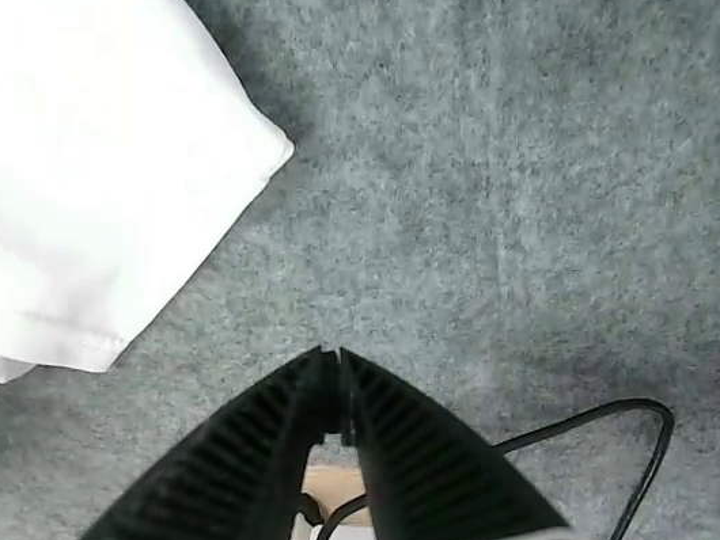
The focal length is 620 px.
The distance from the camera to the spot at pixel (137, 35) is 17 centimeters.
The distance from the camera to the spot at pixel (625, 521) is 24 centimeters.
The distance from the camera to the spot at pixel (495, 461) is 10 centimeters.
The distance from the camera to the spot at pixel (472, 409) is 22 centimeters.
The distance from the camera to the spot at pixel (82, 300) is 22 centimeters.
